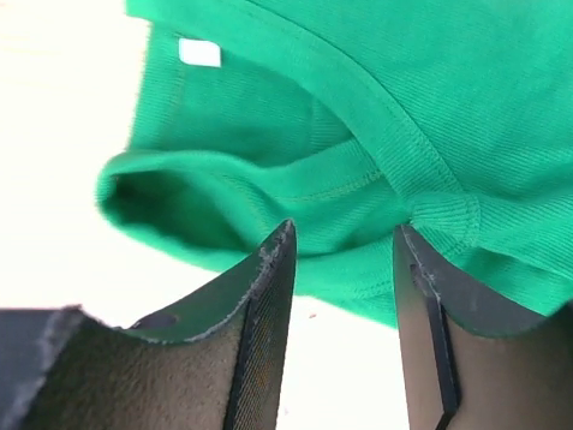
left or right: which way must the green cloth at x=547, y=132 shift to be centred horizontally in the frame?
Left.

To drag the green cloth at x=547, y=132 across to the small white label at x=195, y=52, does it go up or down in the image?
Up.

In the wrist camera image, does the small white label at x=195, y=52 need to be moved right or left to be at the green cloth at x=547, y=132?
Right.

